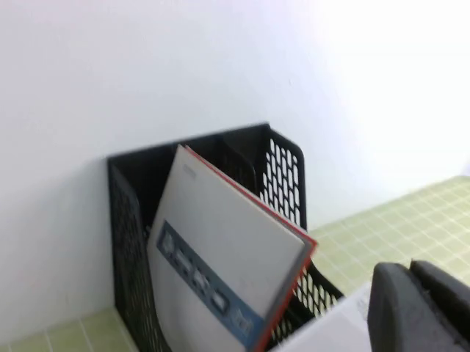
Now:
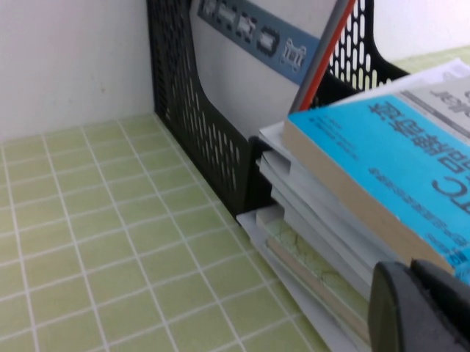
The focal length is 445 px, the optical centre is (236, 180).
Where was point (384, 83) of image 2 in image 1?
[320, 292]
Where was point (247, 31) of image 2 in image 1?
[202, 284]
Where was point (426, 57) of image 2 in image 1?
[357, 218]
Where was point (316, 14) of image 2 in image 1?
[260, 300]
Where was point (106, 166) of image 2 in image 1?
out of view
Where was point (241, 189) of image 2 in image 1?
out of view
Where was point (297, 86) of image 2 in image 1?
[245, 348]
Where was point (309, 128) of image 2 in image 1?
out of view
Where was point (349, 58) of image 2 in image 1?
hidden
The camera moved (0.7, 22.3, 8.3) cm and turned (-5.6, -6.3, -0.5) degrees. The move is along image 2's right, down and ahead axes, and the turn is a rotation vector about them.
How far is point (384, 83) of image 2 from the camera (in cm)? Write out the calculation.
In image 1: (320, 292)
Lens distortion: small
Corrected for the turn = (320, 292) rotated by (5.6, 6.3, 0.5) degrees = (369, 250)
Shift in y = 250 - 83 = 167 px
Pixels from centre = 250 - 180 = 70 px
Depth = (focal length * move down - pixels from centre * move ahead) / shift = (445 * 22.3 - 70 * 8.3) / 167 = (9923.5 - 581) / 167 = 9342.5 / 167 = 55.9 cm
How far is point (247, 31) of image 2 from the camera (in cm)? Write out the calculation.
In image 1: (202, 284)
Lens distortion: small
Corrected for the turn = (202, 284) rotated by (5.6, 6.3, 0.5) degrees = (251, 239)
Shift in y = 239 - 31 = 208 px
Pixels from centre = 239 - 180 = 59 px
Depth = (focal length * move down - pixels from centre * move ahead) / shift = (445 * 22.3 - 59 * 8.3) / 208 = (9923.5 - 489.7) / 208 = 9433.8 / 208 = 45.4 cm
